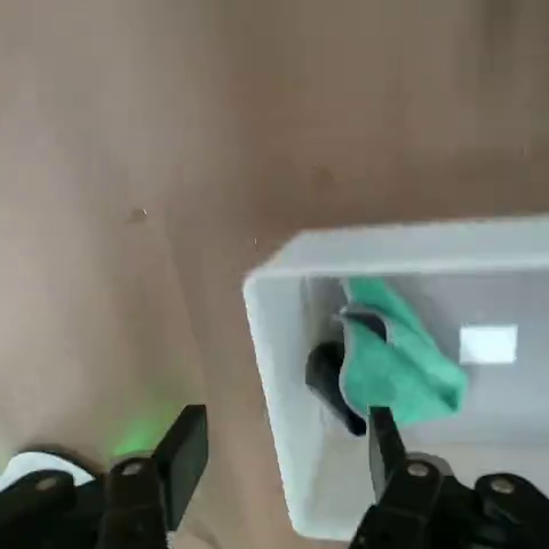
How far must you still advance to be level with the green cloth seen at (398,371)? 0.194 m ahead.
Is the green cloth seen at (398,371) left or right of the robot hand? Confirmed: right.
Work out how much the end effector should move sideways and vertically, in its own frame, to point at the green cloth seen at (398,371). Move the gripper 0.073 m right and 0.046 m down.
